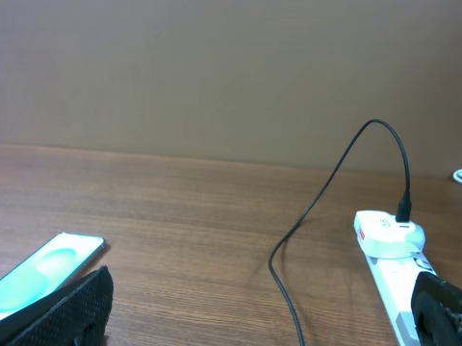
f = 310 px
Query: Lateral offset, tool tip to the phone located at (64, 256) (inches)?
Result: left: 9.2
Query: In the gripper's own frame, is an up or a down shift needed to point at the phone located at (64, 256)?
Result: down
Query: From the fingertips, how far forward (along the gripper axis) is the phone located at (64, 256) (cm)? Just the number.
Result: 21.5
